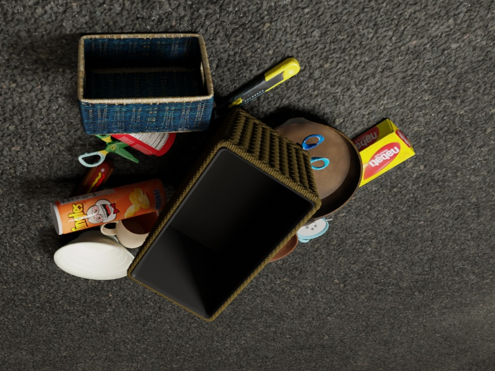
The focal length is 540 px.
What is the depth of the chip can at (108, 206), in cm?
101.5
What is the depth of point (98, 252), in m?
1.145
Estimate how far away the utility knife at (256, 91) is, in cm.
90.5
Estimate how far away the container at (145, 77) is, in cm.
79.0
